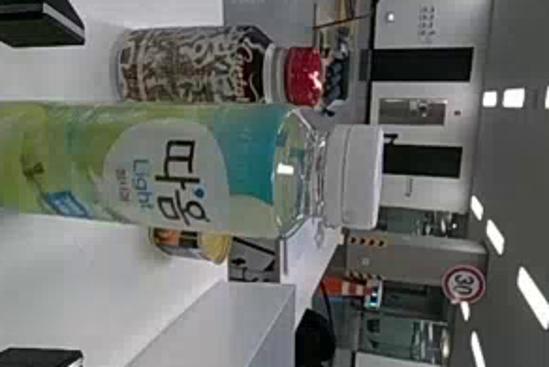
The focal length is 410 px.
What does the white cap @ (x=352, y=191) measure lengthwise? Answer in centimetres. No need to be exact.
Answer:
I'd put the white cap @ (x=352, y=191) at 4 cm.
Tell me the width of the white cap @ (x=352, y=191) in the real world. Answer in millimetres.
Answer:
I'd put it at 20 mm.
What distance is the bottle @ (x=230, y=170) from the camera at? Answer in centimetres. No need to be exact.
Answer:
Somewhere near 15 cm.
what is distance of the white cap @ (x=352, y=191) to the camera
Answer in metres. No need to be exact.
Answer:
Depth: 0.15 m.
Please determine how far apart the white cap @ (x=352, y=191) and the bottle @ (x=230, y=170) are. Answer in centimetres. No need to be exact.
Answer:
About 5 cm.
